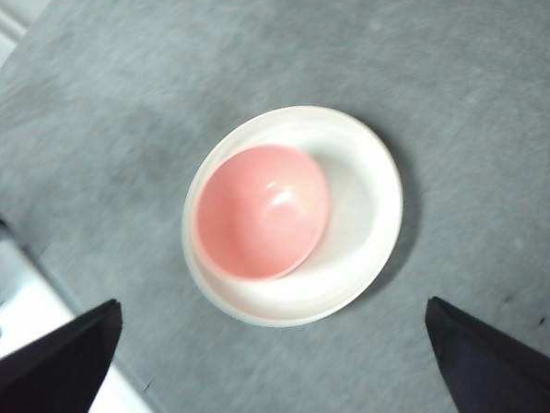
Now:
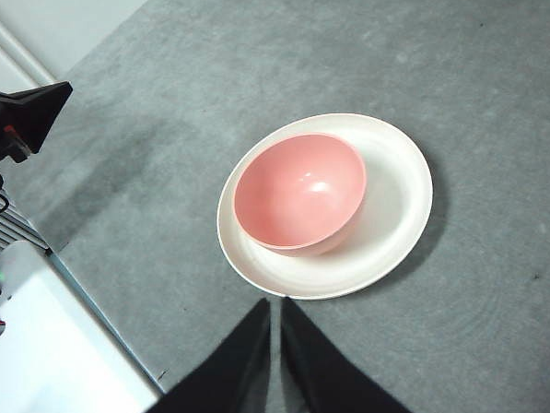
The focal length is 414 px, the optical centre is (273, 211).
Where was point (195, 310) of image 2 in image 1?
[174, 323]
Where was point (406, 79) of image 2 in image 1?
[381, 52]
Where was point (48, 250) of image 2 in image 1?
[30, 251]
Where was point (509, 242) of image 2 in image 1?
[481, 259]
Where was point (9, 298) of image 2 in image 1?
[1, 304]
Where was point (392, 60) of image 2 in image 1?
[363, 26]
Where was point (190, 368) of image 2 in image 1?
[173, 382]
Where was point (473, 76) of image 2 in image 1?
[455, 48]
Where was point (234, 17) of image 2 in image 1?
out of view
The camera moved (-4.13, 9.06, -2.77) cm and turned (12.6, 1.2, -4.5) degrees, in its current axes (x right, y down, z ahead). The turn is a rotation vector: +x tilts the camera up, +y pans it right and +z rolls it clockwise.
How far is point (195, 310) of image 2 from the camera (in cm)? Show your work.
Same point in image 1: (174, 323)
Lens distortion: small
Corrected for the turn = (174, 323) rotated by (-12.6, -1.2, 4.5) degrees = (142, 420)
Disparity in y = 420 - 310 = 110 px
Pixels from centre = 420 - 211 = 209 px
Depth = (focal length * move down - pixels from centre * move ahead) / disparity = (414 * 9.06 - 209 * (-2.77)) / 110 = (3750.84 - (-578.93)) / 110 = 4329.77 / 110 = 39.4 cm
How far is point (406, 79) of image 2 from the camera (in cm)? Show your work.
Same point in image 1: (381, 52)
Lens distortion: small
Corrected for the turn = (381, 52) rotated by (-12.6, -1.2, 4.5) degrees = (374, 158)
Disparity in y = 158 - 79 = 79 px
Pixels from centre = 158 - 211 = -53 px
Depth = (focal length * move down - pixels from centre * move ahead) / disparity = (414 * 9.06 - (-53) * (-2.77)) / 79 = (3750.84 - 146.81) / 79 = 3604.03 / 79 = 45.6 cm
